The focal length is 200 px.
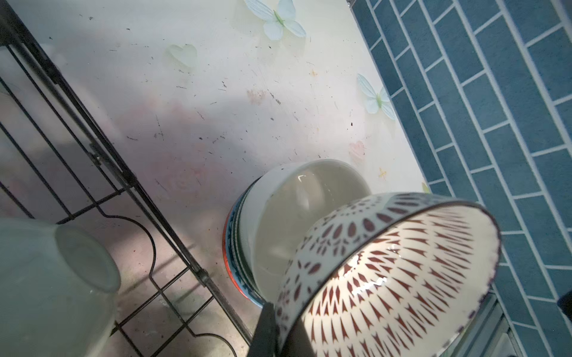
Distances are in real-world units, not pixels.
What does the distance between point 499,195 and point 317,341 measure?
0.488 metres

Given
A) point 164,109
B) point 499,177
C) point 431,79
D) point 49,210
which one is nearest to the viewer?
point 49,210

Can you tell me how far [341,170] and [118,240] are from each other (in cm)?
21.3

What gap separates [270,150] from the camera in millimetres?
284

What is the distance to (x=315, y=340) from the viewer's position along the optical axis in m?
0.119

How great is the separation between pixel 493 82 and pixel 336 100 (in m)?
0.269

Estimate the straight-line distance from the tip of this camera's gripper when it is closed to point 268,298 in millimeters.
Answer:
36

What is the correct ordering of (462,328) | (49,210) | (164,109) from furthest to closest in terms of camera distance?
(164,109) > (49,210) > (462,328)

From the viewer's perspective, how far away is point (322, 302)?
0.419 feet

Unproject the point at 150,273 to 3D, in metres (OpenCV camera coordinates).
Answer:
(-0.125, 0.072, 0.196)

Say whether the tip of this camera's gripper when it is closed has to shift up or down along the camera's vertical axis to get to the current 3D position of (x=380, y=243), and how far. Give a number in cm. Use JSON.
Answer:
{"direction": "up", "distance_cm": 2.1}

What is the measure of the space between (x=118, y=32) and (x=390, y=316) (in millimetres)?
377

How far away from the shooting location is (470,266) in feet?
0.341

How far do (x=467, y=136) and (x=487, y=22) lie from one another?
175 millimetres

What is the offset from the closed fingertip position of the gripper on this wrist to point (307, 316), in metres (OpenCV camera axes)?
(0.018, 0.016, 0.025)

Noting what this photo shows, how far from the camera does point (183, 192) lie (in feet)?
0.741

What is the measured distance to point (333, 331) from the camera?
12.6 cm

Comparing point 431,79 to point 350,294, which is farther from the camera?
point 431,79

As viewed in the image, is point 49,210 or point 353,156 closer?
point 49,210

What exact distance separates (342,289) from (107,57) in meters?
0.323

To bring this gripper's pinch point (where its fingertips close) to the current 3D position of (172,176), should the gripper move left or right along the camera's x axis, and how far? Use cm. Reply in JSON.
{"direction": "left", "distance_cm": 11.8}

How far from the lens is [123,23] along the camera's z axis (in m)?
0.240

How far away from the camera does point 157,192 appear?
0.707 ft

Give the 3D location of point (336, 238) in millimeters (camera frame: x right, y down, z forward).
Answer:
(21, 15, 73)

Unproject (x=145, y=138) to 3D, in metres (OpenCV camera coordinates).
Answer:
(-0.148, -0.059, 0.222)

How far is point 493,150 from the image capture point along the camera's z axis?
0.373 metres

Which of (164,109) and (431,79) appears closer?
(164,109)
